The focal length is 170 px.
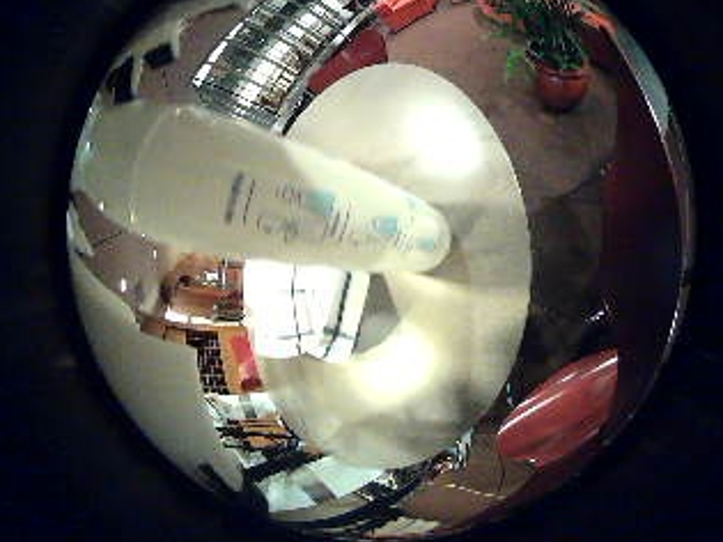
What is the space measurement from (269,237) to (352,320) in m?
0.129

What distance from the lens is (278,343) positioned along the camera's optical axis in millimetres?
245

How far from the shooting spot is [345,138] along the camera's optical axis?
0.206 m

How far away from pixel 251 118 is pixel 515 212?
540.1cm

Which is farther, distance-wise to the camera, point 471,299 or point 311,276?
point 311,276

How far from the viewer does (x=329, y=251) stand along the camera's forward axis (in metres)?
0.064

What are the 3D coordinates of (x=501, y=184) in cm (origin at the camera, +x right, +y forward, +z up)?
(8.9, 7.8, 5.0)

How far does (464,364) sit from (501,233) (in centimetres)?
8.9

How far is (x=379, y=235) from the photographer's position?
0.070 metres

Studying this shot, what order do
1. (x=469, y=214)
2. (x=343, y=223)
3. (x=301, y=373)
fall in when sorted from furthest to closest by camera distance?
(x=301, y=373) > (x=469, y=214) > (x=343, y=223)

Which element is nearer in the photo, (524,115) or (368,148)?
(368,148)

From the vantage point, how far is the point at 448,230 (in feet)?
0.342

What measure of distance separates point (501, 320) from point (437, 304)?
0.044 metres

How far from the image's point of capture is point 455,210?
10.3 centimetres

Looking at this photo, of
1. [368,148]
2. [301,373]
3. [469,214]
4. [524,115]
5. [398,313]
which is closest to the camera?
[469,214]

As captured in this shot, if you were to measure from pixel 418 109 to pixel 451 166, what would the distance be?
8.5 centimetres

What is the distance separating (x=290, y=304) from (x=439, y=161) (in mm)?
249

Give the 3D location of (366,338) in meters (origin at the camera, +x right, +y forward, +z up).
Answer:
(0.003, 0.166, -0.065)

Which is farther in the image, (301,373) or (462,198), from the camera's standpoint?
(301,373)

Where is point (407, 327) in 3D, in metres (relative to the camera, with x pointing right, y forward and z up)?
(0.034, 0.133, -0.045)

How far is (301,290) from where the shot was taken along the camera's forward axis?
0.228 metres

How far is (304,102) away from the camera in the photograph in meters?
2.603

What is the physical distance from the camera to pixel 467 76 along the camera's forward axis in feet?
1.849
